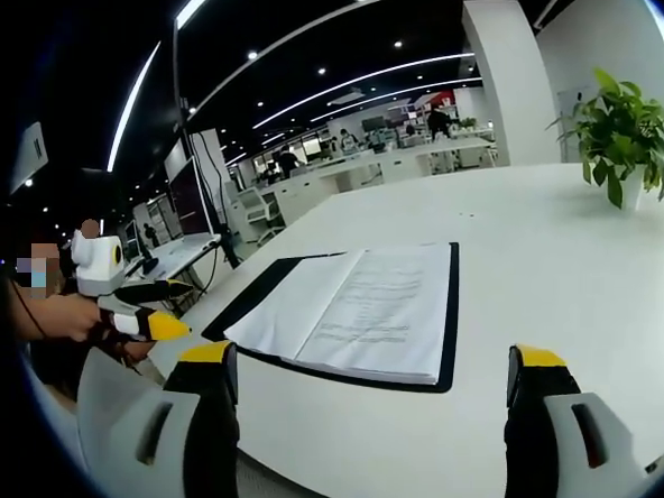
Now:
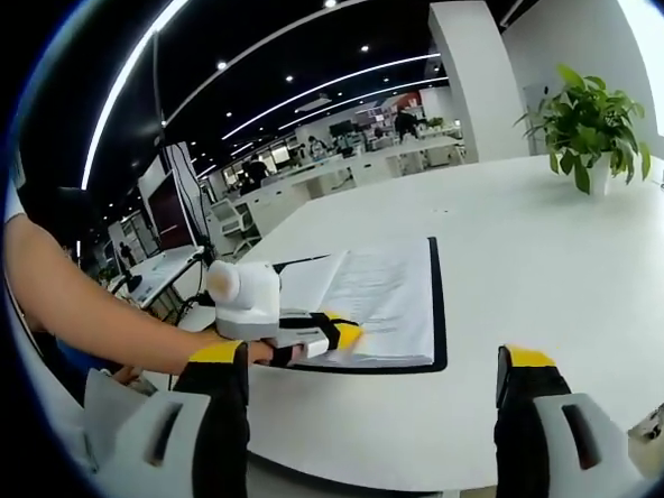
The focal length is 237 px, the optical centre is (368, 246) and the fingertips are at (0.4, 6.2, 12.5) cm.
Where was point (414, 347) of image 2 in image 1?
[420, 363]
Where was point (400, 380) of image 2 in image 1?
[404, 397]
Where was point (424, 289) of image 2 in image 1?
[439, 300]
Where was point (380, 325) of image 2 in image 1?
[388, 334]
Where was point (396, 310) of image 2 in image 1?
[407, 319]
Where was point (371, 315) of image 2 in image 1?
[380, 322]
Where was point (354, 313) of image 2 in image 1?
[363, 317]
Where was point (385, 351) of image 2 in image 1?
[389, 364]
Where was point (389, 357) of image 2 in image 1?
[393, 371]
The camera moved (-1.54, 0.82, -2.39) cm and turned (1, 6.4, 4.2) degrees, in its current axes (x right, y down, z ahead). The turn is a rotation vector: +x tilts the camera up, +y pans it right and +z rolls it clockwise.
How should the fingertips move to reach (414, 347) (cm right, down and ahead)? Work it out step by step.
In image 1: (420, 363)
Lens distortion: too large to triangulate
Depth by eye ≈ 25.5 cm
Right of the camera ≈ 5.3 cm
Down from the camera ≈ 11.8 cm
From the fingertips = (right, down, depth) − fingertips = (5.3, 11.8, 25.5) − (0.4, 6.2, 12.5) = (4.9, 5.6, 13.0) cm
Between the fingers? no
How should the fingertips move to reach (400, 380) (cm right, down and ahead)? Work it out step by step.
In image 1: (404, 397)
Lens distortion: too large to triangulate
Depth by eye ≈ 23.3 cm
Right of the camera ≈ 3.6 cm
Down from the camera ≈ 15.1 cm
From the fingertips = (right, down, depth) − fingertips = (3.6, 15.1, 23.3) − (0.4, 6.2, 12.5) = (3.2, 8.9, 10.8) cm
Between the fingers? no
